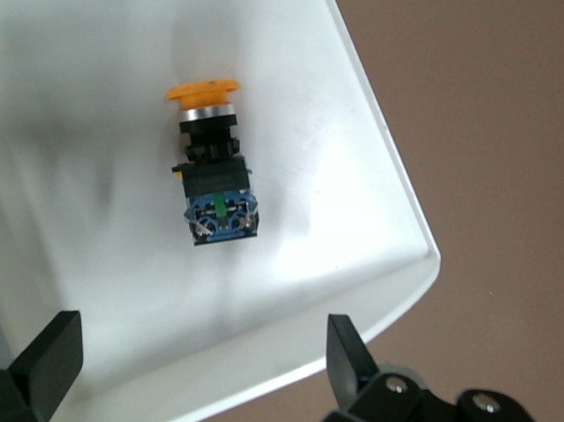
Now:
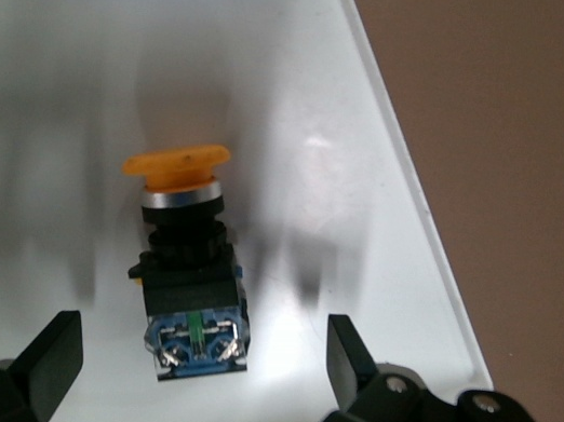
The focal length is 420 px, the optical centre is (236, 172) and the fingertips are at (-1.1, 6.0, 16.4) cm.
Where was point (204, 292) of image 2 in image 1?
[225, 178]
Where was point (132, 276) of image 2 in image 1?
[174, 170]
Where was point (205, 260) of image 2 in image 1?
[226, 156]
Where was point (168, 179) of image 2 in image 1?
[197, 101]
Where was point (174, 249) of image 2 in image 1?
[203, 149]
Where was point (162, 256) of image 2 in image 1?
[195, 154]
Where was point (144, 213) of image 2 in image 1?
[181, 126]
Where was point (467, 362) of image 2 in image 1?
[422, 242]
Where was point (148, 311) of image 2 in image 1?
[186, 194]
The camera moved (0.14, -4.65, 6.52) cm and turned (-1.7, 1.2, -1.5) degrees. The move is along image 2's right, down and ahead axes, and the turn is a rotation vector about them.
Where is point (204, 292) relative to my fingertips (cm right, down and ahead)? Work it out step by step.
Same point in image 1: (225, 178)
Lens distortion: small
Corrected for the turn = (225, 178) rotated by (1.7, -1.2, 1.5) degrees = (216, 165)
Shift in y = 165 − 292 = -127 px
Pixels from centre = 165 − 172 = -7 px
Depth = (focal length × move down − pixels from centre × move ahead) / shift = (420 × (-4.65) − (-7) × 6.52) / (-127) = (-1953 − (-45.64)) / (-127) = -1907.36 / (-127) = 15.0 cm
Right of the camera = (x − centre x) × depth / focal length = (204 − 236) × 15.0 / 420 = -1.1 cm
Down from the camera = (y − centre y) × depth / focal length = (292 − 172) × 15.0 / 420 = 4.3 cm
Offset = (right, down, depth) − fingertips = (-1.1, 4.3, 15.0) − (-1.1, 6.0, 16.4) = (0.0, -1.7, -1.4) cm
Would the fingertips close on that exact spot? no
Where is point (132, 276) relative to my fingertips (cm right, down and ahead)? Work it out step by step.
Same point in image 1: (174, 170)
Lens distortion: small
Corrected for the turn = (174, 170) rotated by (1.7, -1.2, 1.5) degrees = (165, 156)
Shift in y = 156 − 276 = -120 px
Pixels from centre = 156 − 172 = -16 px
Depth = (focal length × move down − pixels from centre × move ahead) / shift = (420 × (-4.65) − (-16) × 6.52) / (-120) = (-1953 − (-104.32)) / (-120) = -1848.68 / (-120) = 15.4 cm
Right of the camera = (x − centre x) × depth / focal length = (132 − 236) × 15.4 / 420 = -3.8 cm
Down from the camera = (y − centre y) × depth / focal length = (276 − 172) × 15.4 / 420 = 3.8 cm
Offset = (right, down, depth) − fingertips = (-3.8, 3.8, 15.4) − (-1.1, 6.0, 16.4) = (-2.7, -2.2, -1.0) cm
Would the fingertips close on that exact spot? no
